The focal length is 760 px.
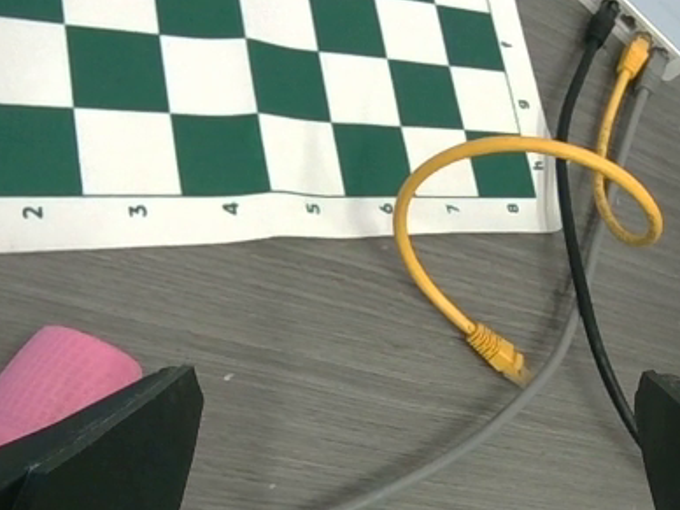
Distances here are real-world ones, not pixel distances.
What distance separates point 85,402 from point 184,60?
0.529 ft

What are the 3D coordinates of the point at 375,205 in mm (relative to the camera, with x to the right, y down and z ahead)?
(18, -22, 352)

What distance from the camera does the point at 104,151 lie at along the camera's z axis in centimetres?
31.1

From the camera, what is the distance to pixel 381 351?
331 millimetres

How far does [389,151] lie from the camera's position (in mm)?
365

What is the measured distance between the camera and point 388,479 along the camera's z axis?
1.028ft

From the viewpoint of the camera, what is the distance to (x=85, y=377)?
0.792 ft

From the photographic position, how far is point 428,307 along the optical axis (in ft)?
1.138

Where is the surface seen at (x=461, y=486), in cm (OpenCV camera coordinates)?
(5.4, 10.2, 32.6)

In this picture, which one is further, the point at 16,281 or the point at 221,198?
the point at 221,198

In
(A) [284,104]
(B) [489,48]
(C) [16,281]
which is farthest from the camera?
(B) [489,48]

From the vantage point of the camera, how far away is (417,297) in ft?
1.136

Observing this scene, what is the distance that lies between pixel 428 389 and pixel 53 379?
0.160m

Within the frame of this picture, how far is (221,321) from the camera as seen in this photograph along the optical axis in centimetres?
30.7

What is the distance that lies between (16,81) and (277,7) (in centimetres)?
12.2

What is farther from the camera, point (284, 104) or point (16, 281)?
point (284, 104)

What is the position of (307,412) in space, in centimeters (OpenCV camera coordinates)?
(-1.2, 6.4, 30.9)

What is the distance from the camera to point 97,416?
0.389 feet

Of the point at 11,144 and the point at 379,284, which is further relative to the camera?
the point at 379,284

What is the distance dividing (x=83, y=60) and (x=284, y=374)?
14.9 cm

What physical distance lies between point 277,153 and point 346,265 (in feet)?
0.188

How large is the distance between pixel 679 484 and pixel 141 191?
243 mm

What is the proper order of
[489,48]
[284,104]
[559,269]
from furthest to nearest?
1. [489,48]
2. [559,269]
3. [284,104]
